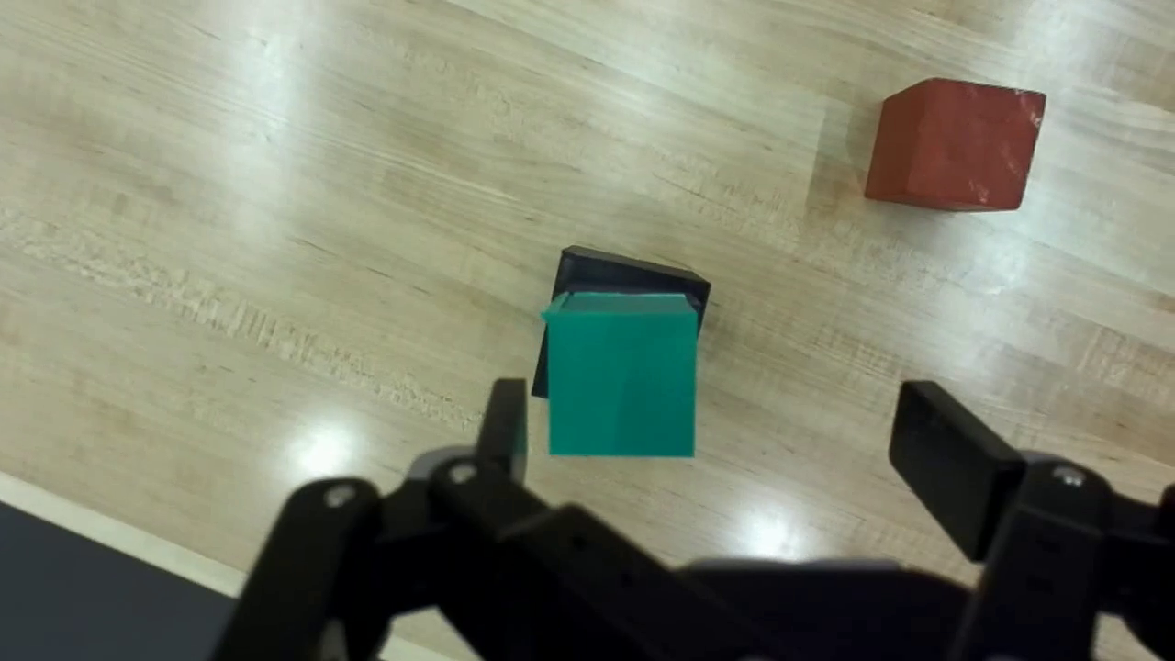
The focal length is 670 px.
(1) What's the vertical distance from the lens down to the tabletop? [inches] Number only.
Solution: 14.3
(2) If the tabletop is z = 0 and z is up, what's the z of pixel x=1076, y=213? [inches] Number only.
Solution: 0.0
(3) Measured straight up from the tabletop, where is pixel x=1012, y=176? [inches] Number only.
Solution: 2.1
